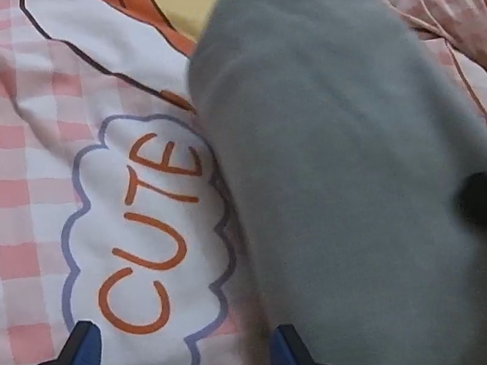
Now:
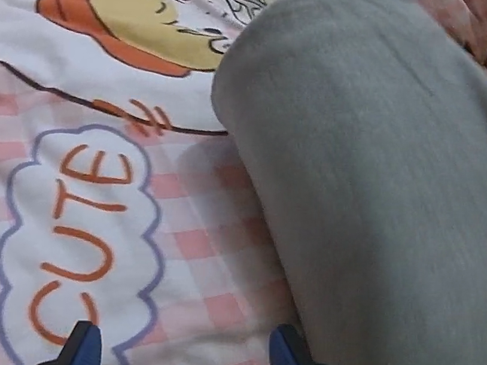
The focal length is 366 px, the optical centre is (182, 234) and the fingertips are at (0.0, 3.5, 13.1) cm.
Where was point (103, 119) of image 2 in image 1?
[170, 111]
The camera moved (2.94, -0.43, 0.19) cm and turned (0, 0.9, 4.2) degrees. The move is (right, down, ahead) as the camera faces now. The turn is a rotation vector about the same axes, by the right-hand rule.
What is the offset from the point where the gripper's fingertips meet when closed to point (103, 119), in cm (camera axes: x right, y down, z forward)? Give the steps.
In image 1: (170, 111)
Lens distortion: too large to triangulate
Depth by eye: about 19.2 cm
Right of the camera: about -4.4 cm
Down from the camera: about -6.3 cm
Offset = (right, down, depth) - fingertips = (-4.4, -6.3, 19.2) - (0.0, 3.5, 13.1) = (-4.4, -9.8, 6.1) cm
Would the fingertips close on that exact spot? no
